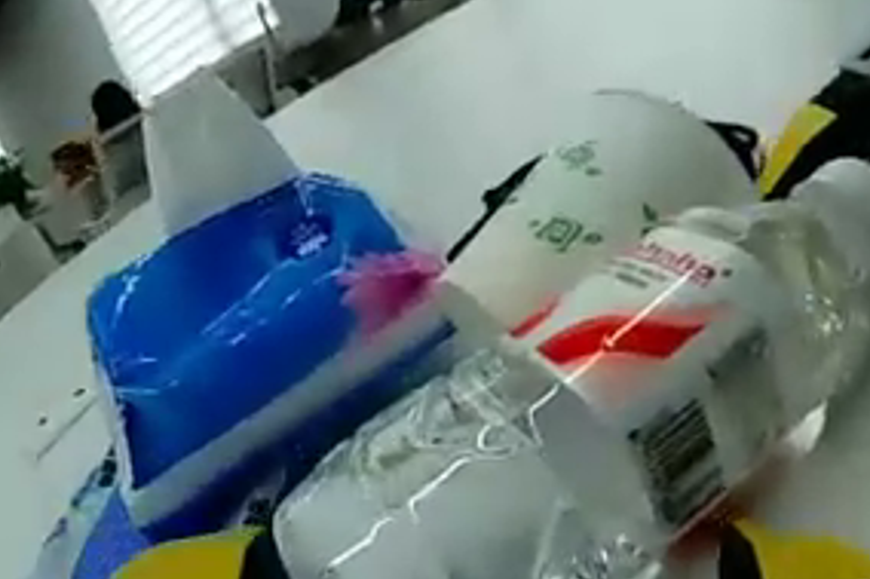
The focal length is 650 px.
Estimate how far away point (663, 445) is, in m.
0.114
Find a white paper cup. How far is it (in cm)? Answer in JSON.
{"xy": [638, 160], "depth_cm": 18.2}
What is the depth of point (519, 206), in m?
0.192
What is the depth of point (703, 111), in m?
0.366
